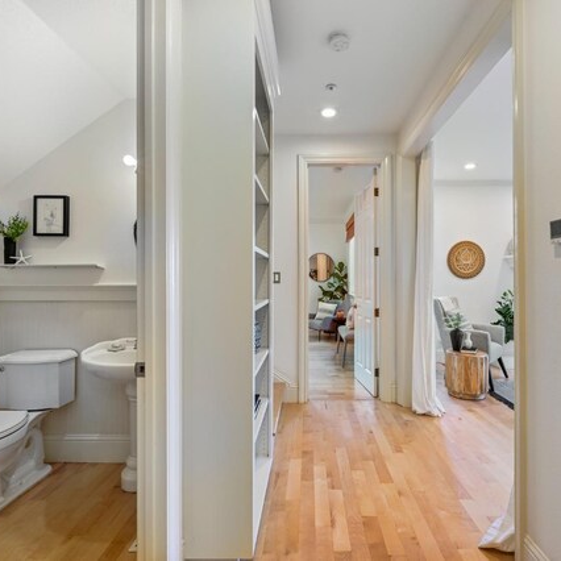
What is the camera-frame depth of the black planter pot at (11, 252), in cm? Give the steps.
Edges: (10, 237), (10, 264)
Physical size across the view ≈ 16.5 cm
Size in pixels = 264 - 237 = 27 px
Focal length ≈ 350 px
Depth = focal length * physical size / size in pixels = 350 * 16.5 / 27 = 213.9 cm
